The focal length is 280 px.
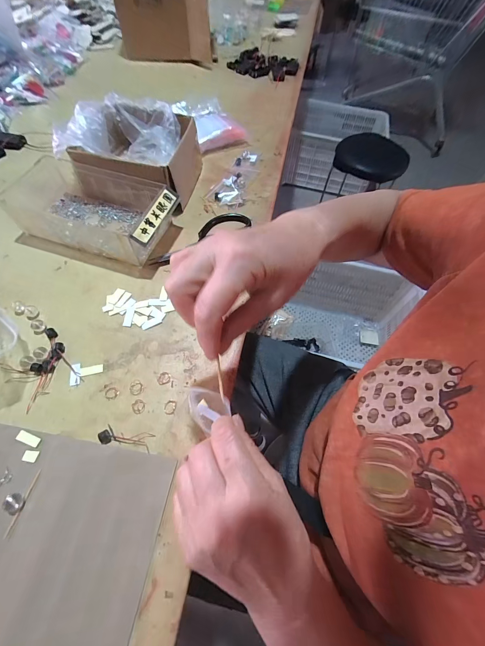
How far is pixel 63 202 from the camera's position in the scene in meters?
0.504

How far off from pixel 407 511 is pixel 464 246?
24.4cm

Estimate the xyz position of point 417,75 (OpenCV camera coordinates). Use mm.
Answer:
(1163, -1643, 1833)

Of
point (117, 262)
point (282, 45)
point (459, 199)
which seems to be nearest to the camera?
point (459, 199)

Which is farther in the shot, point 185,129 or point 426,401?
point 185,129

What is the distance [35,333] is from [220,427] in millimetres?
324

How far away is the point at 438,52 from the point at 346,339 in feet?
6.668

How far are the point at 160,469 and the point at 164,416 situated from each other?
55mm

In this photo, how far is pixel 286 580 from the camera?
179mm

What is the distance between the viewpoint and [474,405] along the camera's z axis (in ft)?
0.702

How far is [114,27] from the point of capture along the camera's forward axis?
93.3cm

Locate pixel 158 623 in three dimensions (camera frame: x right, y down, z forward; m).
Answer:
(-0.072, 0.261, 0.239)

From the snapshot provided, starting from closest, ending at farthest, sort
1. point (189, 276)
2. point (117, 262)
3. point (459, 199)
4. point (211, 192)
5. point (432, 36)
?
point (189, 276) → point (459, 199) → point (117, 262) → point (211, 192) → point (432, 36)

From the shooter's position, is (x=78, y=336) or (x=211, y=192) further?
(x=211, y=192)

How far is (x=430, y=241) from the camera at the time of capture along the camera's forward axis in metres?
0.294

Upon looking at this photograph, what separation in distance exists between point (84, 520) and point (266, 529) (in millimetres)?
208

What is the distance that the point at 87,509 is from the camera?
0.909 feet

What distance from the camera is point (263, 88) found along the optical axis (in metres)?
0.798

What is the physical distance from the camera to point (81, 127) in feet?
1.489

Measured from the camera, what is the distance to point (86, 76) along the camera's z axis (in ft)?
2.579

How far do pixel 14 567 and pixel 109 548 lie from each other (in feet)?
0.263

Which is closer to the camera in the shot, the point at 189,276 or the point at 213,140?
the point at 189,276

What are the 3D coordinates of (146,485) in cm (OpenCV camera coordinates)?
(-10.1, 17.2, 29.2)
